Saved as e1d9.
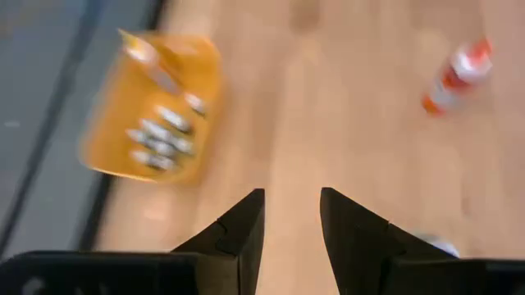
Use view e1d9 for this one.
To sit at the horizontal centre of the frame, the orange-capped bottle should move left.
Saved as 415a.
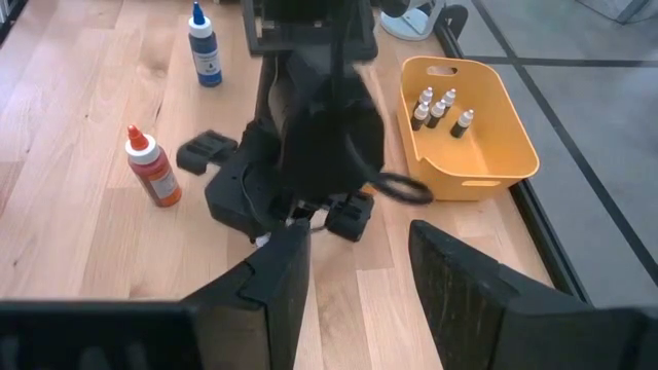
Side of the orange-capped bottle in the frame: left.
